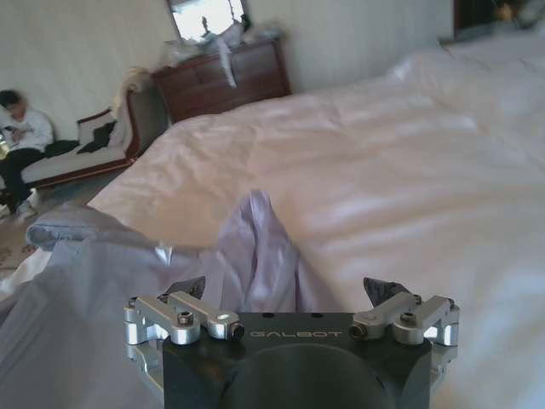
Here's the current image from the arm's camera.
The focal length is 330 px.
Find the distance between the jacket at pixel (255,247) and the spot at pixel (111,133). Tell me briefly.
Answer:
About 10.3 feet, straight-line.
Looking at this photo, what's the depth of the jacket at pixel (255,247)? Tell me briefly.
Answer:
Close to 1.5 feet.
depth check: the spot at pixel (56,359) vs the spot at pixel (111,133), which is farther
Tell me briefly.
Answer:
the spot at pixel (111,133)
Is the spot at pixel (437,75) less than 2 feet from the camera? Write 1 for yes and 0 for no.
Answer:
0
